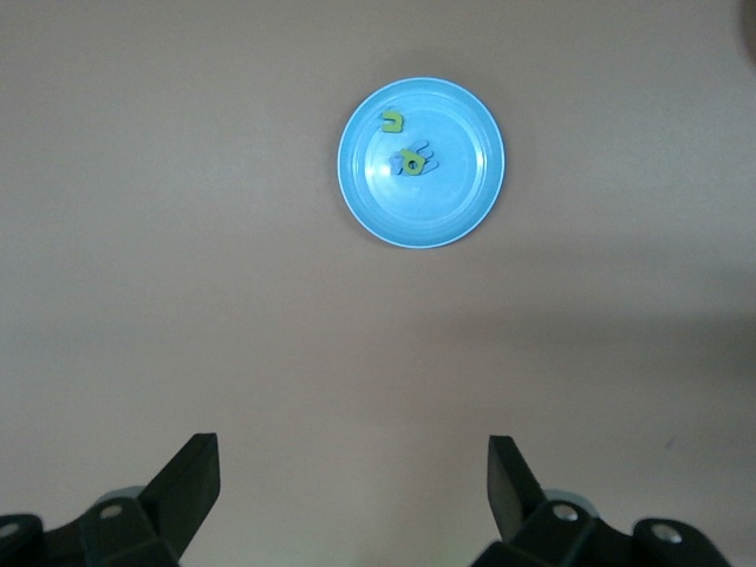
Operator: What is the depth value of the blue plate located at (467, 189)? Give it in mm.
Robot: 563 millimetres
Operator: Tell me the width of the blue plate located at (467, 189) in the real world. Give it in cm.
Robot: 20.0 centimetres
